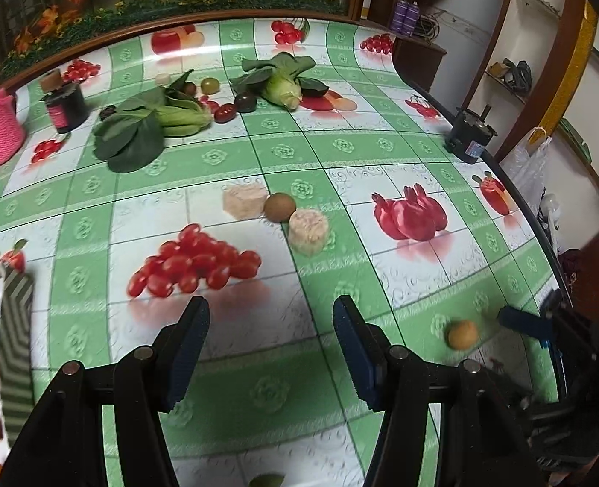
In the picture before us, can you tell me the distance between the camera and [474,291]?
7.82 inches

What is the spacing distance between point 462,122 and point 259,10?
3.402 feet

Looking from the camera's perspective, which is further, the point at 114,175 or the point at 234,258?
the point at 114,175

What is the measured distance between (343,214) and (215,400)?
0.17 metres

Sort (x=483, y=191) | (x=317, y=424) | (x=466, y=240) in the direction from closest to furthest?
(x=317, y=424), (x=466, y=240), (x=483, y=191)

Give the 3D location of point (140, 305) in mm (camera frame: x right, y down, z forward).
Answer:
(-104, 42, 147)

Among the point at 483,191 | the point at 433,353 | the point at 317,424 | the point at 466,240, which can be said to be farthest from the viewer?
the point at 483,191

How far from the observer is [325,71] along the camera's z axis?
38.2 cm

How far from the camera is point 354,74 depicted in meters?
0.40

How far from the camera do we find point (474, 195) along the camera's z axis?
0.27m

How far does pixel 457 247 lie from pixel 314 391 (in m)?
0.18

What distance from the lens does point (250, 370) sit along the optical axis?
0.14 m

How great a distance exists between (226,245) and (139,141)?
0.469 ft

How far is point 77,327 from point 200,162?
0.578 ft

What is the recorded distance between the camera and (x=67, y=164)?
0.20 metres

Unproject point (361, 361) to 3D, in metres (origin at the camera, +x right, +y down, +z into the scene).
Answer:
(0.021, 0.039, 0.080)

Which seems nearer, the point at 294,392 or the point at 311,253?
the point at 294,392

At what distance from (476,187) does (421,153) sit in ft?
0.29

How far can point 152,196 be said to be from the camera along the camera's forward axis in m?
0.19

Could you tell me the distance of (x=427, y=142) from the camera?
312 mm

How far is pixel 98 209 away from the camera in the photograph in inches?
6.98

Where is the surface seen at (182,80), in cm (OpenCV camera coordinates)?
(-13.7, -19.9, 25.1)

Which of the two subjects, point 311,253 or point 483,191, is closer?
point 311,253
